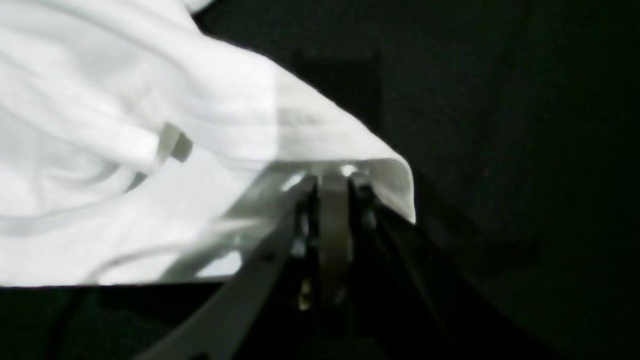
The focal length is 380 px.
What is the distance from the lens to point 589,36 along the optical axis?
0.573 feet

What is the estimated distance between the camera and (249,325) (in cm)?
6.2

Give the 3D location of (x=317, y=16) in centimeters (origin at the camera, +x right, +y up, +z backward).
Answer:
(0.0, 6.4, -15.1)

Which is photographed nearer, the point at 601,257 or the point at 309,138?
the point at 309,138

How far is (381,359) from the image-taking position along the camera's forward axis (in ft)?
0.538

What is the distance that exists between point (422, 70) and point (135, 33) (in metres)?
0.107

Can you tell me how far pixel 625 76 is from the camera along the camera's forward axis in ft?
0.590

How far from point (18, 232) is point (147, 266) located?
3.8cm

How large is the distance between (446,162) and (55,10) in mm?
147

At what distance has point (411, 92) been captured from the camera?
160mm

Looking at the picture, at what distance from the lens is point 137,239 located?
0.408 ft

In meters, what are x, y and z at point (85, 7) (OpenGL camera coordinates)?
(-0.066, 0.049, -0.113)

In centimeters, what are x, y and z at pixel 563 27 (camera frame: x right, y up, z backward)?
(11.4, 7.1, -17.2)

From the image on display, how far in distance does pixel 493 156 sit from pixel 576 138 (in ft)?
0.154

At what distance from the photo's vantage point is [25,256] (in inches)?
4.74

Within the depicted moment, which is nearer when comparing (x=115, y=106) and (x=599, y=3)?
(x=115, y=106)

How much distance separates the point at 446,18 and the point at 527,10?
0.137ft

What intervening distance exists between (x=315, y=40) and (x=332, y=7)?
0.049ft

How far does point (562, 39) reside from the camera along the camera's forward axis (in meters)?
0.172

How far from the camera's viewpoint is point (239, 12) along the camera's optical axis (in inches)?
5.76
